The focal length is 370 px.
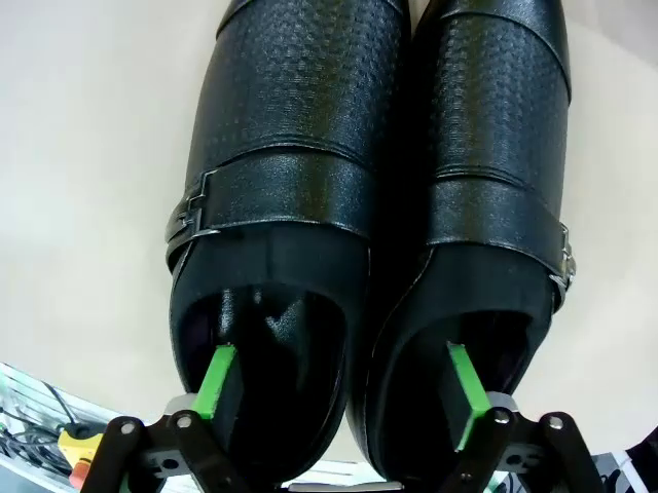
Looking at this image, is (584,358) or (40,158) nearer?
(40,158)

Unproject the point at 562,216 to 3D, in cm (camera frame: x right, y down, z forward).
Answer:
(13.4, -2.2, 18.5)

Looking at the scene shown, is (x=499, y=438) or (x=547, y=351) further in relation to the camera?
(x=547, y=351)

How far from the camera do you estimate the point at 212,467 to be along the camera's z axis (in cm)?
7.3

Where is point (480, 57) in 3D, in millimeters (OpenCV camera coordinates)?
(54, -70, 113)

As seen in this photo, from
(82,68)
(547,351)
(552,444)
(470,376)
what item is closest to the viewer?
(552,444)

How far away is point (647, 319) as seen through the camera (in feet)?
0.688

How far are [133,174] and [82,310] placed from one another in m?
0.108

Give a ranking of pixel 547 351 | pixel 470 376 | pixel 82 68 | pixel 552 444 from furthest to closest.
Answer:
pixel 547 351 > pixel 82 68 > pixel 470 376 > pixel 552 444

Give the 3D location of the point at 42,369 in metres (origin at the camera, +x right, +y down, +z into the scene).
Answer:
(-0.243, 0.098, 0.238)

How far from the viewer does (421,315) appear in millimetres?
98

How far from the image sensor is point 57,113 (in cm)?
17.0

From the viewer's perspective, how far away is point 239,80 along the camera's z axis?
0.118m

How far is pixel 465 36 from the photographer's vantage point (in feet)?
0.377

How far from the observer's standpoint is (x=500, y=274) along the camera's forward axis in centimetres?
9.7

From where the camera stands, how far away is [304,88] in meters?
0.113

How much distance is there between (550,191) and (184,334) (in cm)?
13.4

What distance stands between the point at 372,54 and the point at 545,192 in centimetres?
7.8

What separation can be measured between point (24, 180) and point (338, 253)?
22.3 cm

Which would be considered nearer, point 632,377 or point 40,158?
point 40,158

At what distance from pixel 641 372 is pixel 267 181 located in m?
0.333

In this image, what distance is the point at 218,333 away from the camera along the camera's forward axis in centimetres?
12.0

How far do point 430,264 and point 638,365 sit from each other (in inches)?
10.97
